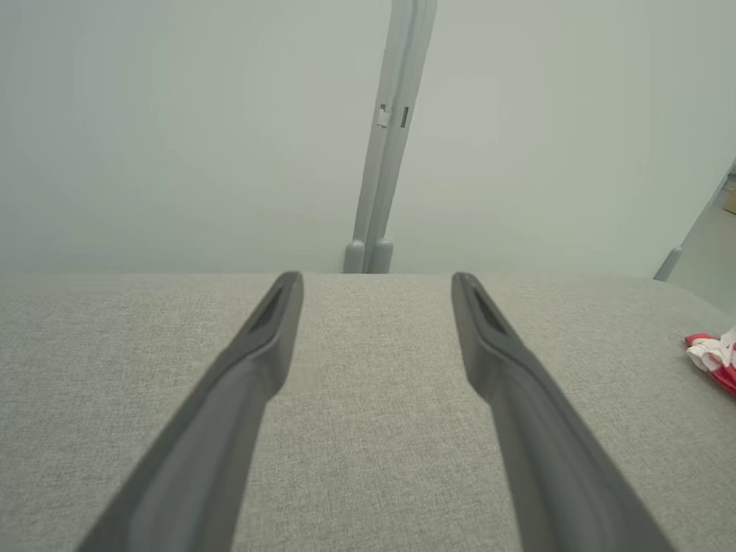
Please report the distance between the lens and the point at x=332, y=276.
A) 183.1 cm
B) 65.4 cm
C) 109.4 cm
D) 39.1 cm
Answer:
D) 39.1 cm
What is the distance between the camera and the point at x=685, y=453?
A) 80.4 cm
B) 46.5 cm
C) 138.9 cm
D) 26.9 cm
Answer:
D) 26.9 cm
how much deeper in the frame is the point at x=506, y=251 than the point at x=478, y=362
A) 77.2 cm
B) 132.0 cm
C) 225.8 cm
D) 386.1 cm
Answer:
A) 77.2 cm
Tell me how far it is between the point at x=506, y=251 and the point at x=685, y=453.
A) 33.4 cm
B) 62.6 cm
Answer:
B) 62.6 cm
Along the viewing direction, how far away is the point at x=554, y=78?
A) 66.2 cm
B) 10.6 cm
C) 36.0 cm
D) 19.6 cm
Answer:
A) 66.2 cm
depth of the point at x=277, y=143
A) 58.1 cm
B) 28.4 cm
Answer:
A) 58.1 cm
Would you say the point at x=634, y=209 lies more than 40 cm from where the camera is?
A) No
B) Yes
Answer:
B) Yes
